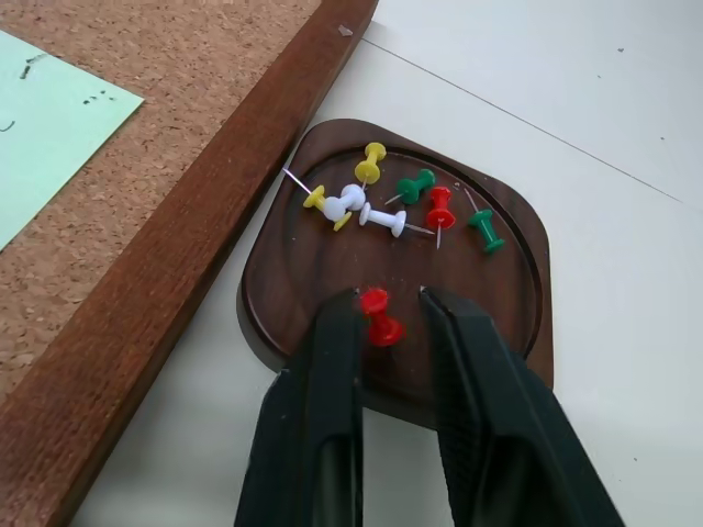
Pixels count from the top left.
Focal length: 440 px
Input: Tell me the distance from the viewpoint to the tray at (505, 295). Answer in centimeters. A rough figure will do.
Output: The camera is 13cm from the tray at (505, 295).
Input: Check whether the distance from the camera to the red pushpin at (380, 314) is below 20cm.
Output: Yes.
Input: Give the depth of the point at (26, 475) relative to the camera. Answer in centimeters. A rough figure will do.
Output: The point at (26, 475) sits about 7cm away.
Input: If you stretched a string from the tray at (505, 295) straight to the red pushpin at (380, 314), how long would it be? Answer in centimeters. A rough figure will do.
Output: 5cm
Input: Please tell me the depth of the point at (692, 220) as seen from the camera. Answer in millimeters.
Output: Somewhere near 212mm.
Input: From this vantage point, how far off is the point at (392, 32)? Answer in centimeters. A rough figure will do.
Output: The camera is 20cm from the point at (392, 32).
